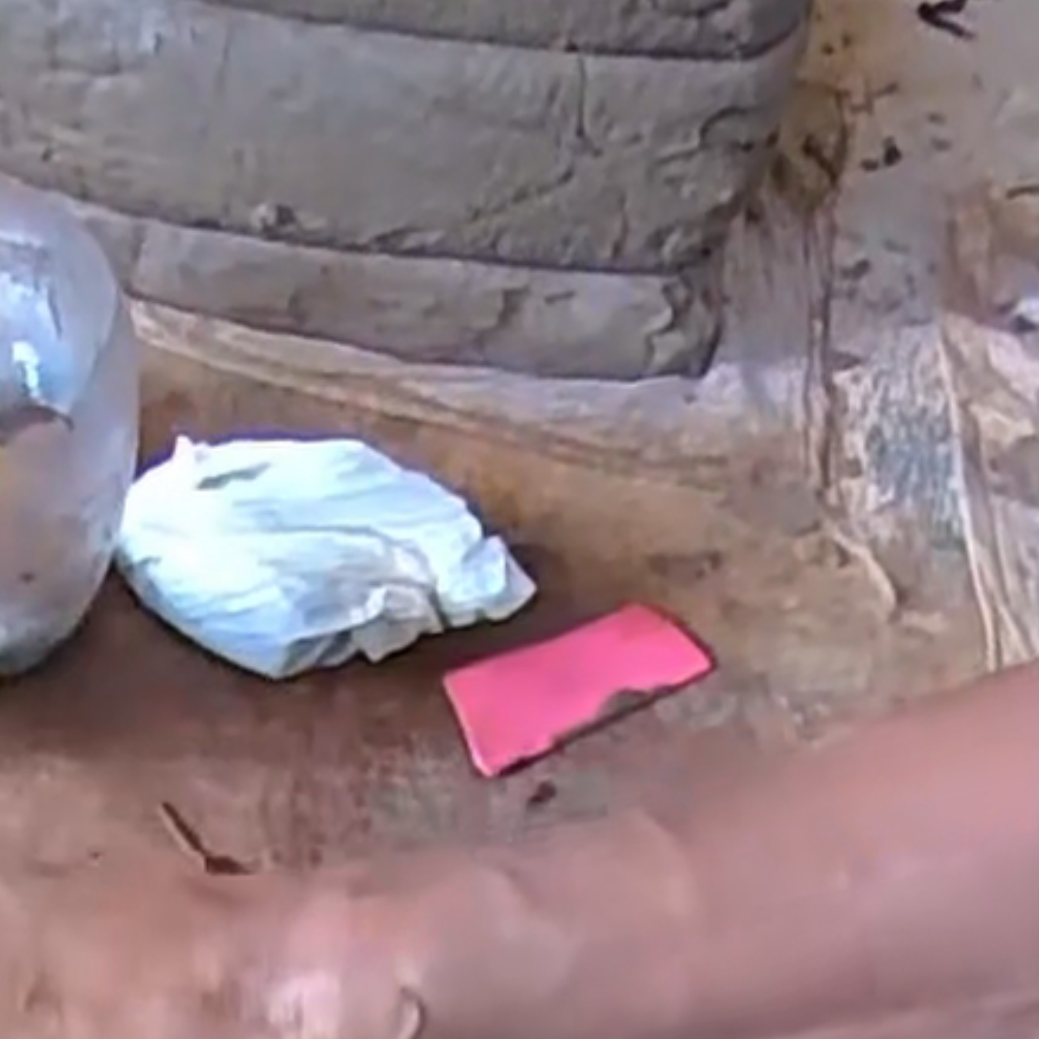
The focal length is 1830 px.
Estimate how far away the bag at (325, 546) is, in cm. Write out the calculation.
Edge pixels: (114, 565), (521, 565)
True size ≈ 15.6 cm
Size in the image = 521 - 114 = 407 px
Distance = focal length * true size / size in the image = 1830 * 15.6 / 407 = 70.1 cm
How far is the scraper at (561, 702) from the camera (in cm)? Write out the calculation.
Edge pixels: (460, 732), (698, 640)
True size ≈ 10.0 cm
Size in the image = sqrt((698 - 460)^2 + (732 - 640)^2) = 255 px
Distance = focal length * true size / size in the image = 1830 * 10.0 / 255 = 71.8 cm
